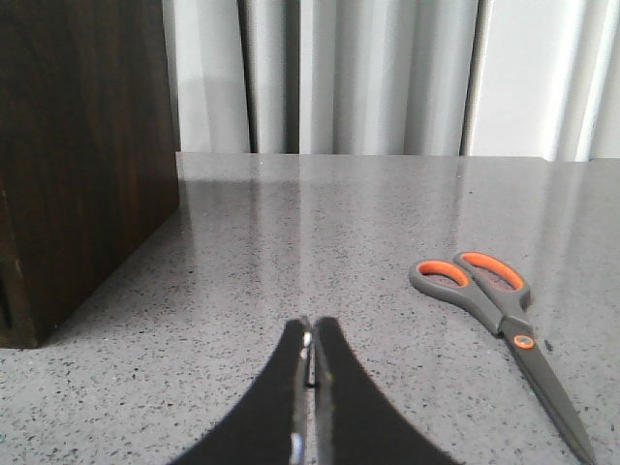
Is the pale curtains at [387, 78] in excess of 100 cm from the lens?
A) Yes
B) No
B

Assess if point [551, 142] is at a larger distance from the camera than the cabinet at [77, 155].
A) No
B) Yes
B

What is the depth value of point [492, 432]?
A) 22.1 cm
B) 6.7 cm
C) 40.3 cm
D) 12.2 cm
A

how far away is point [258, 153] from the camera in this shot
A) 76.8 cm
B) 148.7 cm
A

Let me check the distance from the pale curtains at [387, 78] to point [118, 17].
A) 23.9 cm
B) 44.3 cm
B

